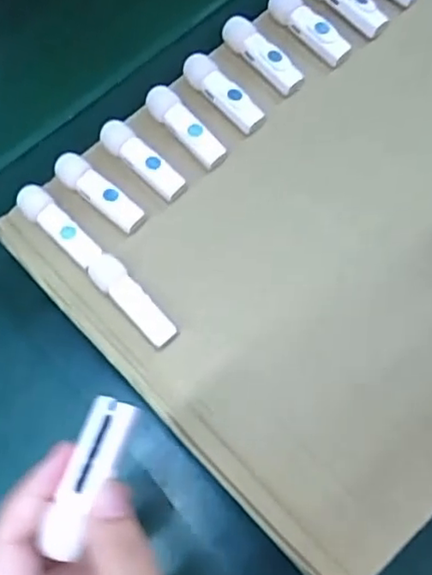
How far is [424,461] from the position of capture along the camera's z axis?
13.39 inches

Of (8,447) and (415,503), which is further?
(8,447)

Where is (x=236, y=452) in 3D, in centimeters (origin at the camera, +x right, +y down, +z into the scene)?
(1.0, 9.2, 34.1)

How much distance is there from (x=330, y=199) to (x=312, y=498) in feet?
0.59

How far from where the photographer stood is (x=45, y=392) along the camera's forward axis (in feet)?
1.28

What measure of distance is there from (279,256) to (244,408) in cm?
9.6

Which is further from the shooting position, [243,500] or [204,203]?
[204,203]

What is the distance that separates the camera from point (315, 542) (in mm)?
323

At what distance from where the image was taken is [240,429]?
1.134 feet

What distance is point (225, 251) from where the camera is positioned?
38.3 cm

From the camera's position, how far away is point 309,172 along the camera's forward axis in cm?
40.6

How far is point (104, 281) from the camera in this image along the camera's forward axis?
367 mm

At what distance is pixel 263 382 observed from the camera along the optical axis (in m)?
0.36

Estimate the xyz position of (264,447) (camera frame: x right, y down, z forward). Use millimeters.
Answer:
(26, 90, 343)

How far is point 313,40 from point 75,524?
339 millimetres

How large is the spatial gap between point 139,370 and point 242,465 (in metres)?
0.08

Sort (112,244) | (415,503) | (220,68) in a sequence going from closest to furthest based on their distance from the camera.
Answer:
(415,503)
(112,244)
(220,68)

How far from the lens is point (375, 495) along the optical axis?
33.3 cm

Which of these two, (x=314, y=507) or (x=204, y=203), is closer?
(x=314, y=507)

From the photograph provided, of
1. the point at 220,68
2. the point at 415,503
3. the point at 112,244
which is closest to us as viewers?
the point at 415,503

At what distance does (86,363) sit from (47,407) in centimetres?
3.8

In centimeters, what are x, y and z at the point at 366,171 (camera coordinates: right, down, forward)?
(9.3, -7.1, 40.6)

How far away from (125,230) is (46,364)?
10.0cm
